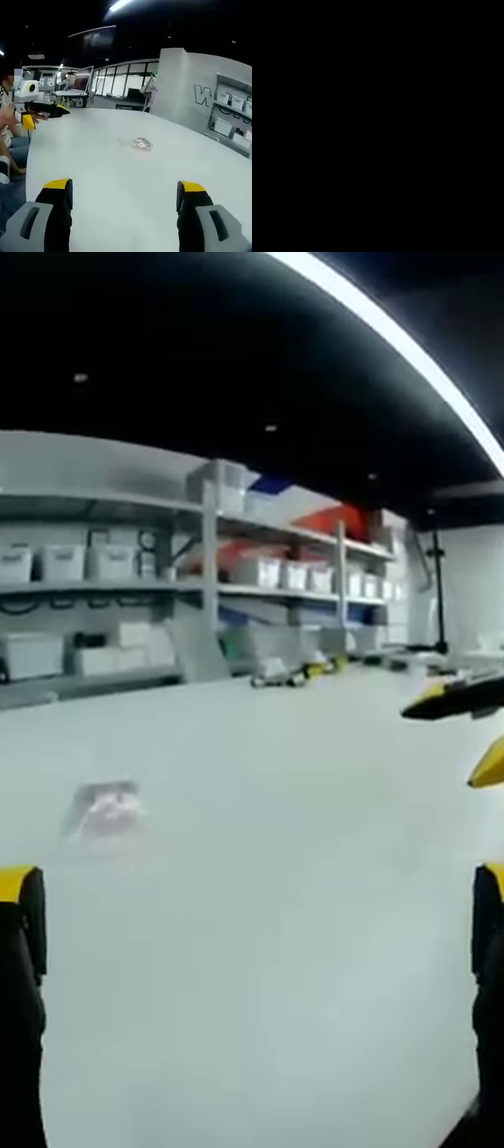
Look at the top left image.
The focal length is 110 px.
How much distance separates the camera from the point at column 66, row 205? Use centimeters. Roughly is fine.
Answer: 6
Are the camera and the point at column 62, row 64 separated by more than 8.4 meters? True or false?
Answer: False
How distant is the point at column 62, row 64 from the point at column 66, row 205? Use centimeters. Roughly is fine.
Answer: 594
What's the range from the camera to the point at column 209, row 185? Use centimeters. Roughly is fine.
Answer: 23
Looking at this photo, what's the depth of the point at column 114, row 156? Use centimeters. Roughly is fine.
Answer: 32
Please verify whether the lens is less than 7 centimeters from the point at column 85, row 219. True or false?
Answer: False
